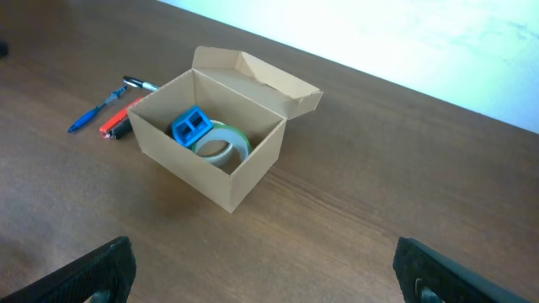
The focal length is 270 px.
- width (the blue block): 5 centimeters
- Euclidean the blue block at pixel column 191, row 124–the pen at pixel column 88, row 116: 24 centimeters
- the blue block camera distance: 40 centimeters
